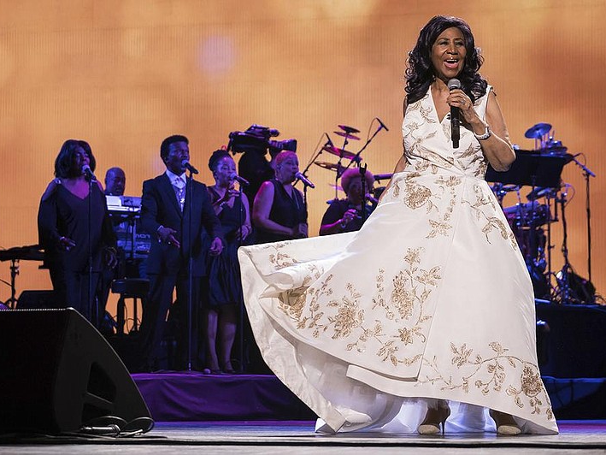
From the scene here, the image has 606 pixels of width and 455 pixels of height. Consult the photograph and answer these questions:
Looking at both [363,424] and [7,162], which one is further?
[7,162]

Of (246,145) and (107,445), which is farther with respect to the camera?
(246,145)

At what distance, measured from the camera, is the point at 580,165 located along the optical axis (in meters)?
14.6

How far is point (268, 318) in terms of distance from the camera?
7.04 m

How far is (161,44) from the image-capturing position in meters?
15.5

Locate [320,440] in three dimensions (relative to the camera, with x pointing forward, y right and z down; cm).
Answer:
(555, 5, 60)

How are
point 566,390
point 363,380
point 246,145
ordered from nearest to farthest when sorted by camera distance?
point 363,380 < point 566,390 < point 246,145

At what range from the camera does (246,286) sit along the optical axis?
7.15 m

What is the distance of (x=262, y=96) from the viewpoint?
15.3 m

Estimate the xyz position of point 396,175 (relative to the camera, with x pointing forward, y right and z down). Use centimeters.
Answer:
(713, 34, -19)

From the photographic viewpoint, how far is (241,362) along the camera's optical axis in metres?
12.0

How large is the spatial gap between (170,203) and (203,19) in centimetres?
336

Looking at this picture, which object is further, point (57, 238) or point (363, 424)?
point (57, 238)

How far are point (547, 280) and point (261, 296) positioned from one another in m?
7.67

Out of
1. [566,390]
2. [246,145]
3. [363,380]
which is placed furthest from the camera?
[246,145]

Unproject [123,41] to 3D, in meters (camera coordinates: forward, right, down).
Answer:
(15.55, -1.41, -1.46)

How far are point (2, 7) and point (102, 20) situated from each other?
0.89 metres

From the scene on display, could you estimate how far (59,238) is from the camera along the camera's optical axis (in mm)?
12118

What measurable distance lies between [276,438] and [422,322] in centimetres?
84

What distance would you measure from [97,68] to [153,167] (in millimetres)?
894

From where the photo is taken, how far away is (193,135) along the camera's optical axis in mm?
15524

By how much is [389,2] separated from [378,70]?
532 millimetres

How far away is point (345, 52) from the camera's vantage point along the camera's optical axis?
15023 mm
